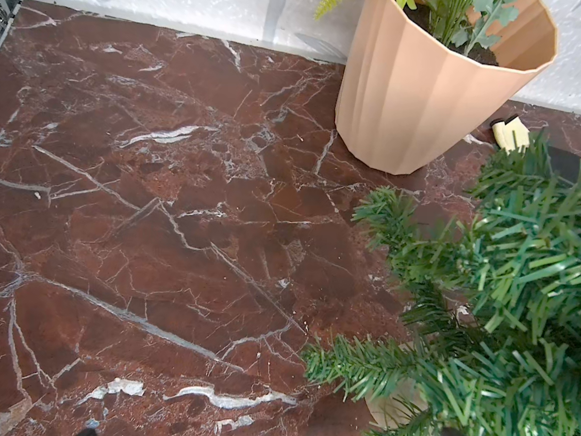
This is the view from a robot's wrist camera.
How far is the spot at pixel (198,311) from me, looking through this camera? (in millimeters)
345 millimeters
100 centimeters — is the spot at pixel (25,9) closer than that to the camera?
yes
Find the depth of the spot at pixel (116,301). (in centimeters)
32.8 centimeters
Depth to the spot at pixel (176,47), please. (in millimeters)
511 millimeters
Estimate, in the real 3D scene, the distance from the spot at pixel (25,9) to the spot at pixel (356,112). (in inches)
18.3 inches
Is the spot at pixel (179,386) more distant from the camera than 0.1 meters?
yes
